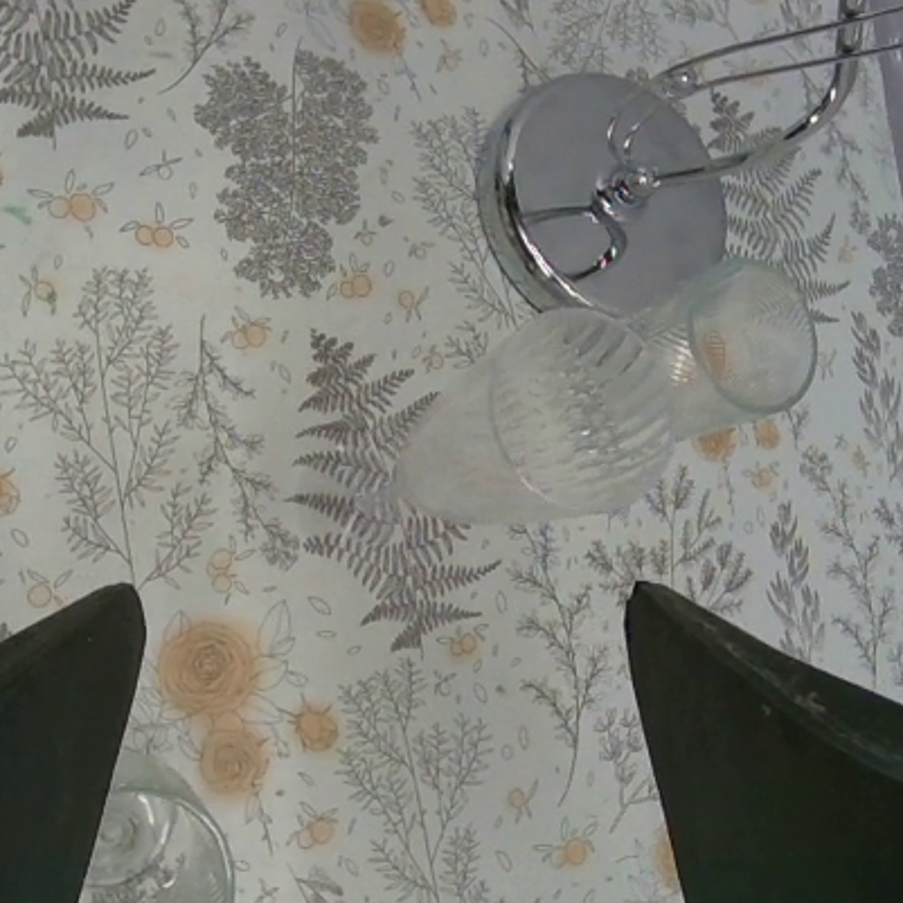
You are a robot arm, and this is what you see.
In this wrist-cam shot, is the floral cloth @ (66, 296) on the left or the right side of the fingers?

Left

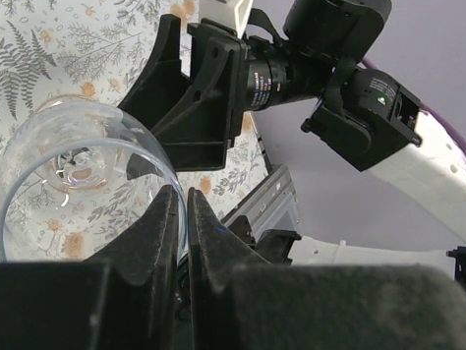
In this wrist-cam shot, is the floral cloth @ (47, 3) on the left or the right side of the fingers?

Left

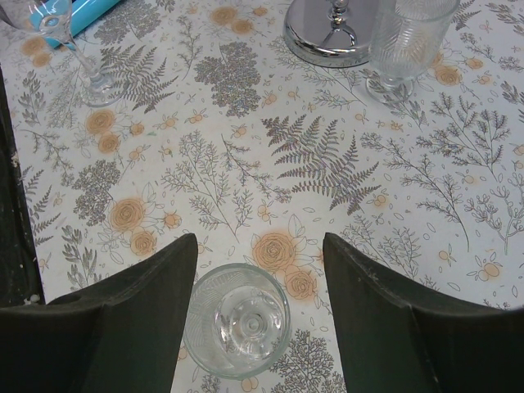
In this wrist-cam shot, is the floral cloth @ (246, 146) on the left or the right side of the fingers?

Left

